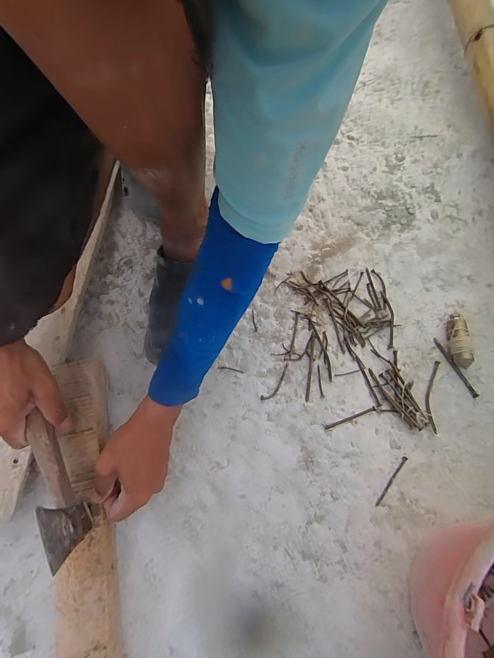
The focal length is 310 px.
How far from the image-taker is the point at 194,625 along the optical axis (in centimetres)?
35.6

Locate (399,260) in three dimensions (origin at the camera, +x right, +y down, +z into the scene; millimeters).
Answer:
(250, -113, 510)

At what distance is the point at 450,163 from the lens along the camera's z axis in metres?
0.58

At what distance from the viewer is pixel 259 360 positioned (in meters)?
0.46

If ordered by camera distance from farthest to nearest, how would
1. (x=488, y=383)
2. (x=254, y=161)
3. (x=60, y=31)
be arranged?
(x=488, y=383) > (x=254, y=161) > (x=60, y=31)

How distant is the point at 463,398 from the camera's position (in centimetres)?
43.3

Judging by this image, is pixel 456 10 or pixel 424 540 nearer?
pixel 424 540

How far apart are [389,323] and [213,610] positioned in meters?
0.44

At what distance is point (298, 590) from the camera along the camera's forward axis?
14.48 inches

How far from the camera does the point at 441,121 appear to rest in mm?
618

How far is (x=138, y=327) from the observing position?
1.595ft

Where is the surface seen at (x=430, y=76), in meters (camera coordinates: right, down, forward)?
(0.393, -0.542, 0.666)

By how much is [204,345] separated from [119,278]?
26.9cm

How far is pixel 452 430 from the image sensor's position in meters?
0.42

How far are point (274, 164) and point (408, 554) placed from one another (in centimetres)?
45.8

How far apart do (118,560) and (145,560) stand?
1.31 inches

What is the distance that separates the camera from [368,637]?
13.59 inches

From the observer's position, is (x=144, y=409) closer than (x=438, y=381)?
Yes

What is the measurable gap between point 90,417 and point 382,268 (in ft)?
1.60

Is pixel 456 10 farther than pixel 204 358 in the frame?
Yes

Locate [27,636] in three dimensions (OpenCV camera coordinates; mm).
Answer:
(-253, 354, 356)

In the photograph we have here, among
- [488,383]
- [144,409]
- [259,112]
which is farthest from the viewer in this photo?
[488,383]

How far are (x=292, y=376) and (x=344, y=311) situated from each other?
0.13 m
